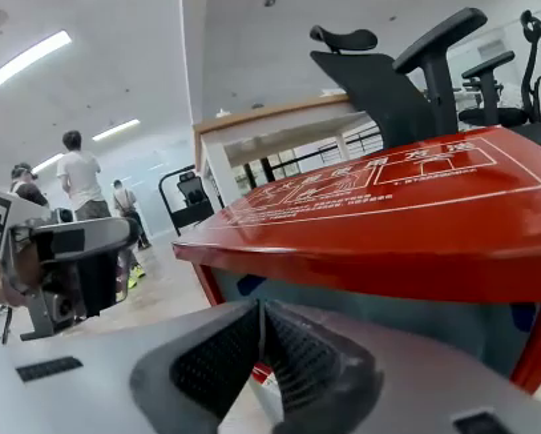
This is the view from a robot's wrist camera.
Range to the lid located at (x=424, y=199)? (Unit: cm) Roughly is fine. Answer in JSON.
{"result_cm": 9}
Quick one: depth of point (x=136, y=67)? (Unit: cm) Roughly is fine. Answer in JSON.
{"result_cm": 293}
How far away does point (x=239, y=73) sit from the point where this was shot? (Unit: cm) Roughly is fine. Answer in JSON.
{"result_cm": 447}
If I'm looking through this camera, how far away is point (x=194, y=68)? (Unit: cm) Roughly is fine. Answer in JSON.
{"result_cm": 203}
